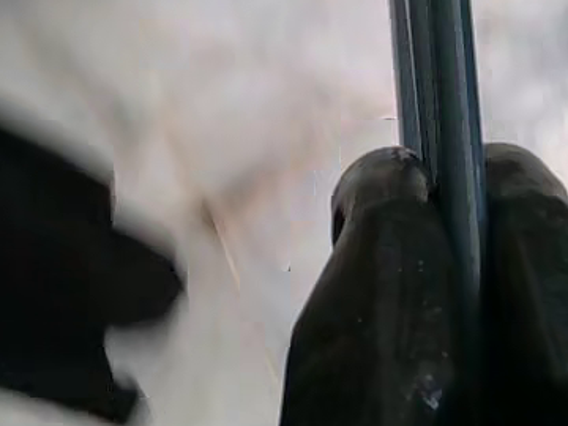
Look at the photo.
Compute the depth of pixel (174, 202) in camera coordinates.
I'd estimate 826mm.
Which is closer to the camera if you compare pixel (87, 65) and pixel (164, 362)?
Pixel (164, 362) sits closer.
What is the depth value of pixel (278, 89)?
Depth: 850mm.
What's the camera depth reading for pixel (431, 215)?
The camera is 71mm from pixel (431, 215).
How far is pixel (478, 284) from where the picture was taken?
66mm.
What depth would a depth sensor at the camera report for pixel (515, 164)?
About 81mm.
Report the point-to-point distance between pixel (515, 164) and pixel (478, 284).
It comes to 22mm.
